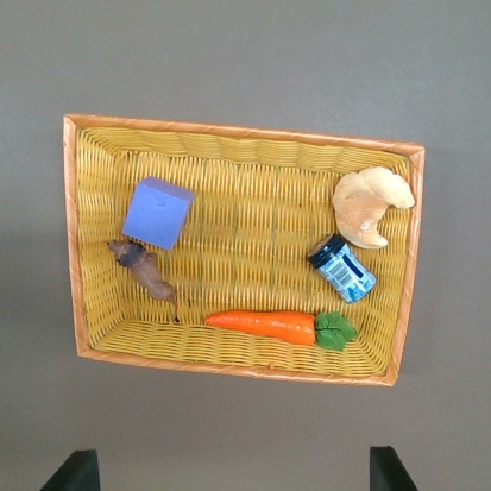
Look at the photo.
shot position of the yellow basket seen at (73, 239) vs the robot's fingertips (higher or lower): higher
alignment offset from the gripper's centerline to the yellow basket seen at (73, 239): left: 20.4 centimeters, up: 7.2 centimeters
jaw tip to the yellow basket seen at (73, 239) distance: 42.6 centimeters
